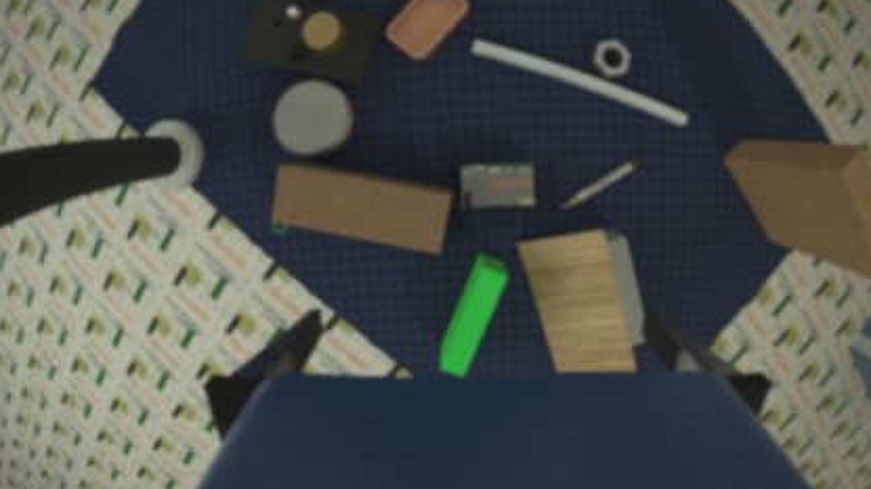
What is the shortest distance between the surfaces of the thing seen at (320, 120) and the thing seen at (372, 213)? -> roughly 1 centimetre
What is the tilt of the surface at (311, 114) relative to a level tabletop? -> roughly 0°
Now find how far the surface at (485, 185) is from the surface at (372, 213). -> roughly 12 centimetres
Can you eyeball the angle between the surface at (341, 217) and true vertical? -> roughly 90°
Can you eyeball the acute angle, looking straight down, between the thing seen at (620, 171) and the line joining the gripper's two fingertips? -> roughly 33°
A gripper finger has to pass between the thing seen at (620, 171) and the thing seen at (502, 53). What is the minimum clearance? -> roughly 6 centimetres
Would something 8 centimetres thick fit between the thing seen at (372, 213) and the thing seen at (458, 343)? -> no
